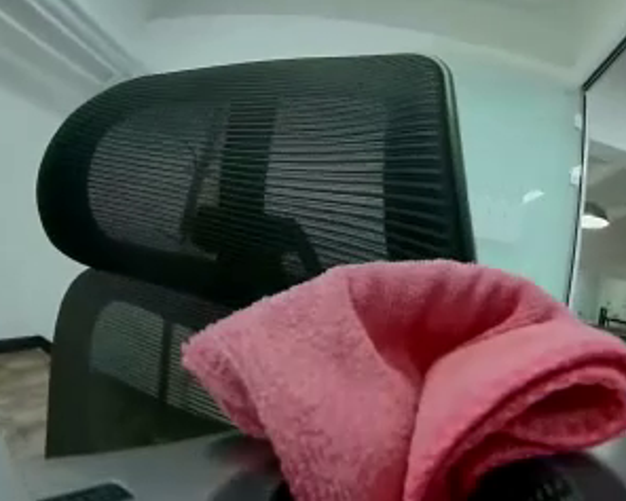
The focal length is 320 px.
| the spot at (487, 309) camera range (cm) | 7.6 |
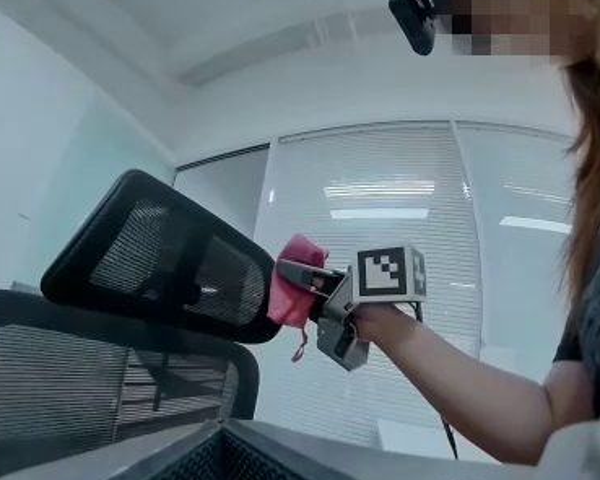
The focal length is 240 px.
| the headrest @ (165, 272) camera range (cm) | 26.9 |
